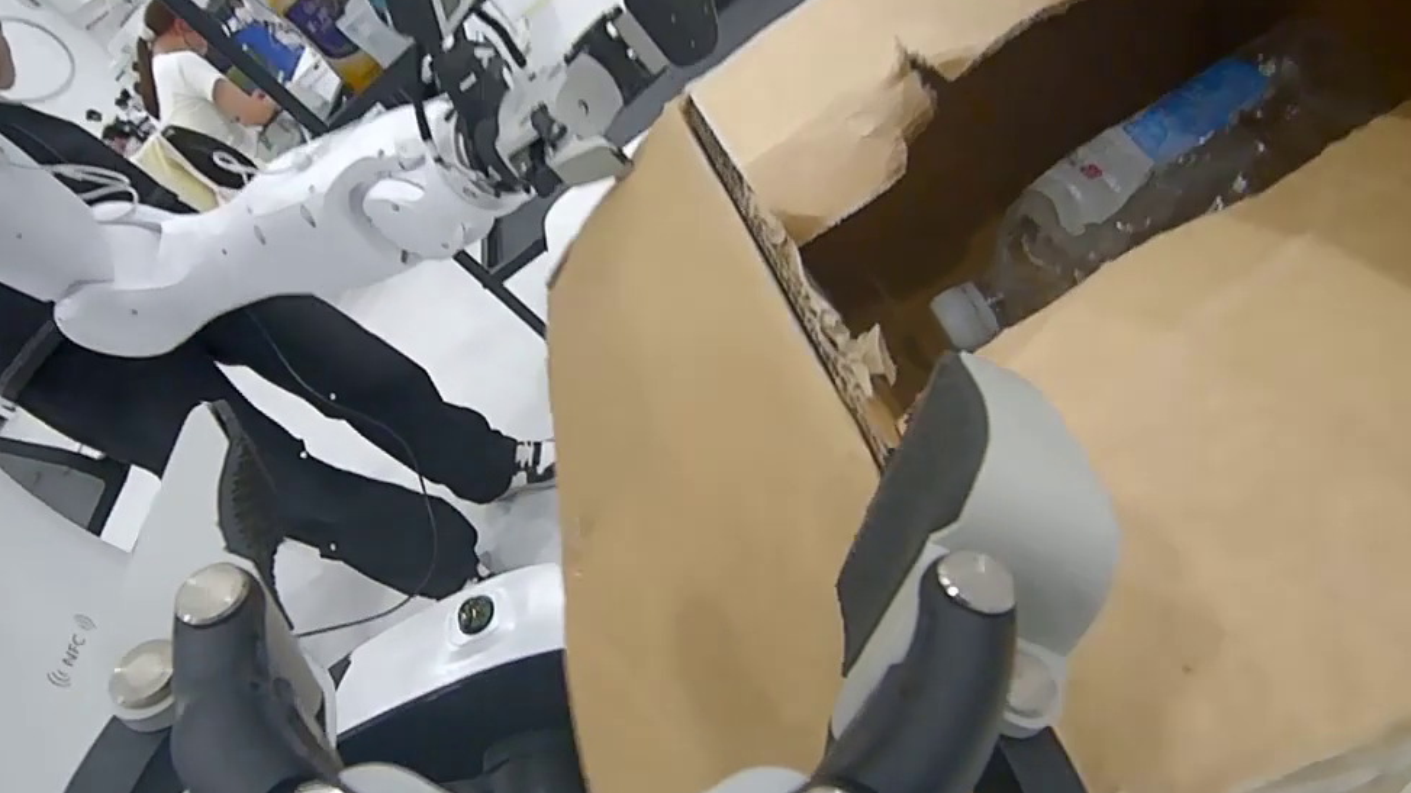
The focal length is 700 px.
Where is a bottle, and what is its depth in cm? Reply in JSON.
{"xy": [1272, 106], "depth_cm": 26.1}
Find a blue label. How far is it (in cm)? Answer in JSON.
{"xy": [1195, 110], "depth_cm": 27.2}
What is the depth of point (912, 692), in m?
0.07
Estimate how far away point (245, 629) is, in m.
0.07
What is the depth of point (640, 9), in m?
0.38
